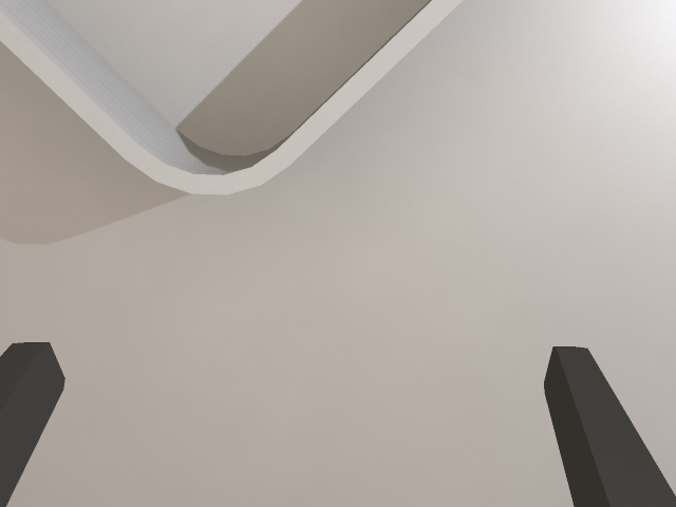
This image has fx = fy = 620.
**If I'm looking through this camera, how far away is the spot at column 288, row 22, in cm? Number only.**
15.2

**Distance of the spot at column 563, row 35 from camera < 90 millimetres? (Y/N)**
N

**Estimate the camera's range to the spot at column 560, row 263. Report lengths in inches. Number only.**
6.8

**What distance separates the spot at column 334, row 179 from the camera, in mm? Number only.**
166

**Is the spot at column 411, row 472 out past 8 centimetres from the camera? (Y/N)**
Y

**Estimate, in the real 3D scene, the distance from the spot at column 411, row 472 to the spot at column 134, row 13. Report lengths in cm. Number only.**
14.9

